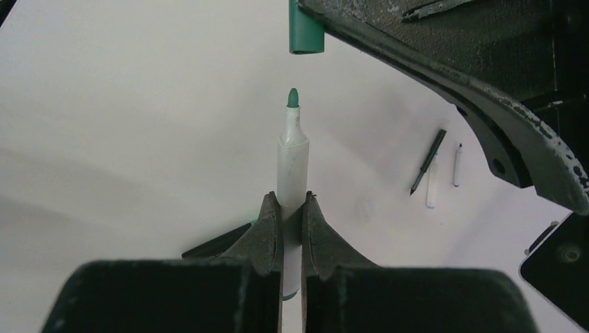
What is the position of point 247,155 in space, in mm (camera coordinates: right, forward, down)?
(-46, 280, -11)

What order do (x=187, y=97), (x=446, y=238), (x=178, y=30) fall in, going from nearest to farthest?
(x=178, y=30)
(x=187, y=97)
(x=446, y=238)

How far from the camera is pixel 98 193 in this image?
230 millimetres

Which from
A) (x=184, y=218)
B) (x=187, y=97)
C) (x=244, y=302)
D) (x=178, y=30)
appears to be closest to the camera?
(x=244, y=302)

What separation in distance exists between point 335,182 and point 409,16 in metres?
0.273

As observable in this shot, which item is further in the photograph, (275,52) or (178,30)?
(275,52)

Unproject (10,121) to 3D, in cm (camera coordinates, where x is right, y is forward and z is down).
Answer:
(-17.8, 18.5, -2.8)

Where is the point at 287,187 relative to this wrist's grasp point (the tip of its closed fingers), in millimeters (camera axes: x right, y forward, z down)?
(-2, -30, -8)

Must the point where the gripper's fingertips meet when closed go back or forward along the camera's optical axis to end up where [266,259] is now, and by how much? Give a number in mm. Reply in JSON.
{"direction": "back", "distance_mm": 75}

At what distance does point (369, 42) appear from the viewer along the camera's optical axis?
9.7 centimetres

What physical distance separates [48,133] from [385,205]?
383mm

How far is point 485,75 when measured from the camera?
3.72 inches

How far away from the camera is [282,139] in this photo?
11.3cm

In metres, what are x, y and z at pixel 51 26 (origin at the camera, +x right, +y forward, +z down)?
(-0.145, 0.175, -0.083)

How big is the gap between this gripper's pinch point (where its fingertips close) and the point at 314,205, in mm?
25

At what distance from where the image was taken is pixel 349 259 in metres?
0.075

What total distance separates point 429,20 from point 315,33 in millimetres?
36

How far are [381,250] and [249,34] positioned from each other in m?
0.387

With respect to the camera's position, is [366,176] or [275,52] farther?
[366,176]

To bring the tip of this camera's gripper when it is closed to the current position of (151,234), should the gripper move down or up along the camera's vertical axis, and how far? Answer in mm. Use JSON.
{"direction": "down", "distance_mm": 44}

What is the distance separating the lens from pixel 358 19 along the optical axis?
0.308 feet

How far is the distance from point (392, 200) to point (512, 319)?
0.420m

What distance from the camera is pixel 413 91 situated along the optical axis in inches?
14.00

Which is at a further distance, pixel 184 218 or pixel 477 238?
pixel 477 238

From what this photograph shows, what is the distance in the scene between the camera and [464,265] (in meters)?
0.606

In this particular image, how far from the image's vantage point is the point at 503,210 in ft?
1.969

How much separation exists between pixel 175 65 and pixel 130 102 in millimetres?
41
